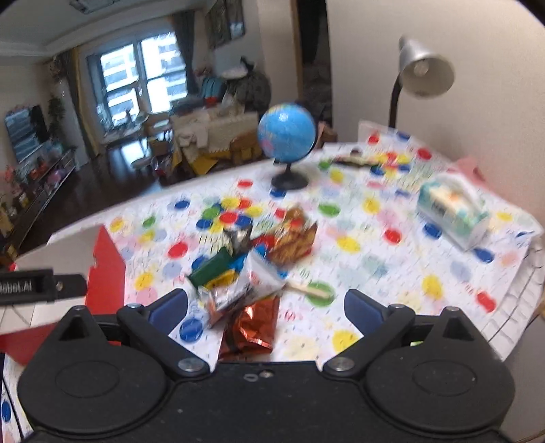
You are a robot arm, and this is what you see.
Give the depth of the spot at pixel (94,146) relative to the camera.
The spot at pixel (94,146) sits about 3.75 meters away.
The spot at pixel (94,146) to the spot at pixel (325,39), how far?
It comes to 4.85 meters.
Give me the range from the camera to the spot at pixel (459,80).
Its depth is about 0.51 meters.
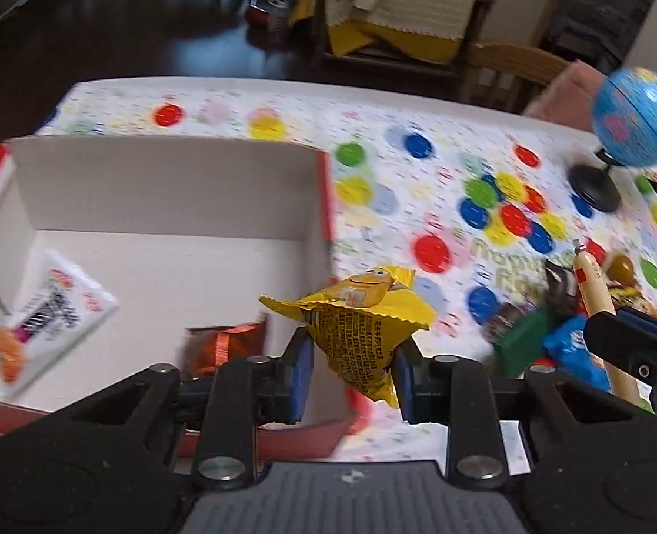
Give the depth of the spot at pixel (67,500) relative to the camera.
The spot at pixel (67,500) sits about 0.05 meters away.
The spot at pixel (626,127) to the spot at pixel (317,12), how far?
It comes to 1.72 meters.
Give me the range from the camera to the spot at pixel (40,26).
Its depth is about 2.05 meters.
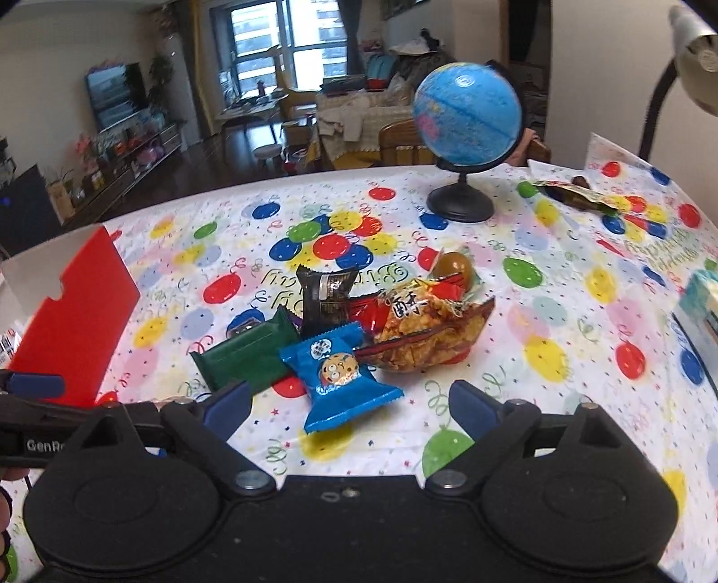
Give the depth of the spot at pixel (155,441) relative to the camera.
The spot at pixel (155,441) sits about 0.08 meters away.
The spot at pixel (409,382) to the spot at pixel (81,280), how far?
It comes to 0.32 meters.
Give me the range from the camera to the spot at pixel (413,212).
Its depth is about 0.43 meters.
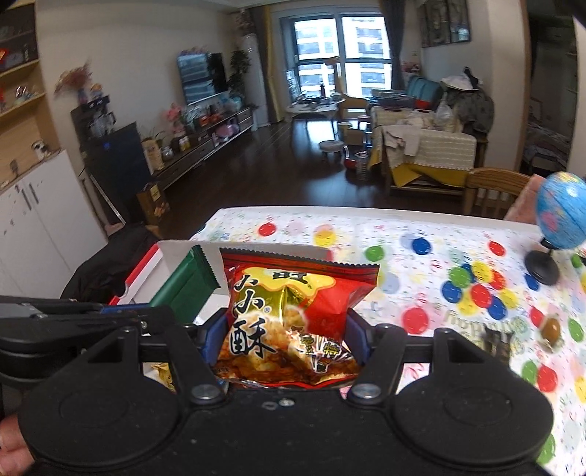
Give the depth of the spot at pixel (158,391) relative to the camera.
The spot at pixel (158,391) sits about 0.05 meters away.
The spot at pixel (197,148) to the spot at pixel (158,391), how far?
It comes to 3.18 meters.
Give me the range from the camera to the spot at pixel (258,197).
Its depth is about 2.34 meters.
